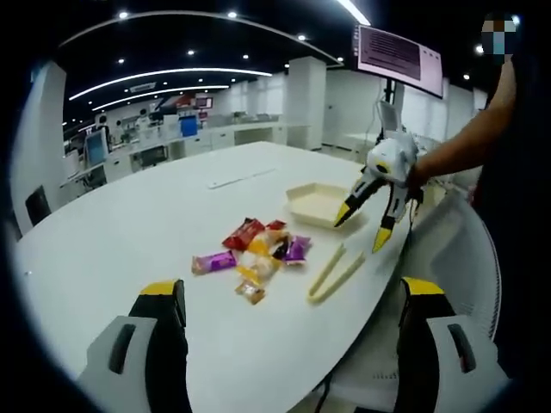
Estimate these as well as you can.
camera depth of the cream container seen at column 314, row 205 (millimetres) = 500
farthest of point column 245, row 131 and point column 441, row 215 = point column 245, row 131
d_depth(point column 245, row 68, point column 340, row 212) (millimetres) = 4178
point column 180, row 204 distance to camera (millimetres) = 484
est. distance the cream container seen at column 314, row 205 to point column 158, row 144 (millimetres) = 2280
